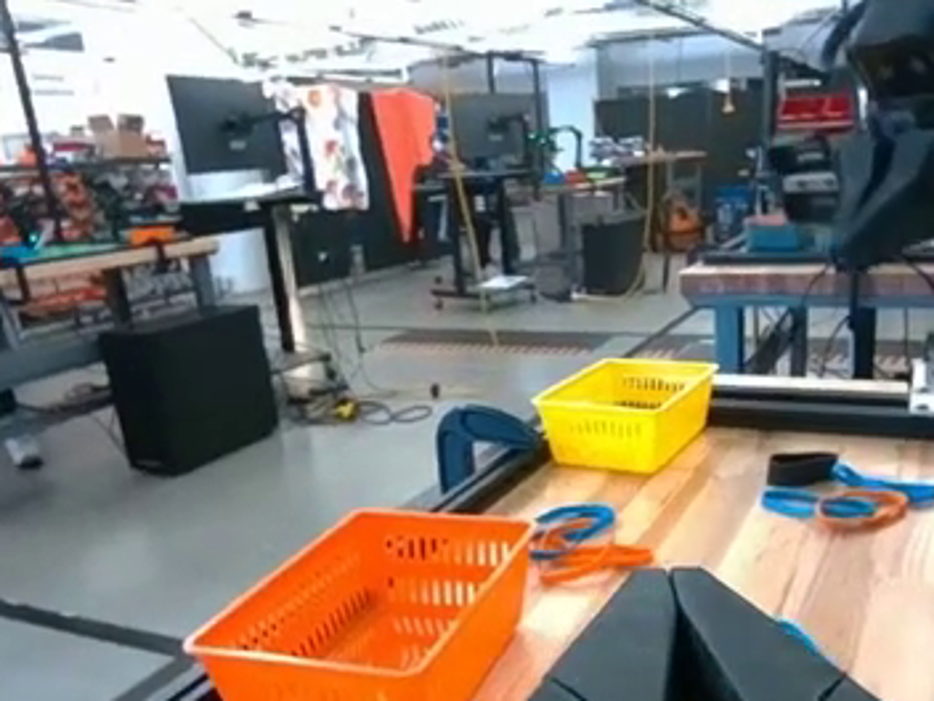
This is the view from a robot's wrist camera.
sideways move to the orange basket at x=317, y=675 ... 12.8 centimetres left
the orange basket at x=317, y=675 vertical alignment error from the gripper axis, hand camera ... 15.1 centimetres down
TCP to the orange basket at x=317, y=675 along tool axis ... 20.9 centimetres
